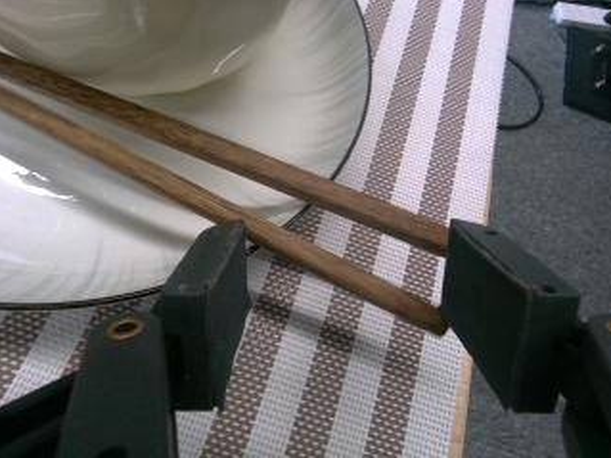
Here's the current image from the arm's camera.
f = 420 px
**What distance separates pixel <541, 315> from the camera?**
~66mm

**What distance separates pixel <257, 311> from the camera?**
~134mm

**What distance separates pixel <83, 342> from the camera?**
~122mm

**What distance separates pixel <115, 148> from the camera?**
~124mm

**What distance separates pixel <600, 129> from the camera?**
~1103mm

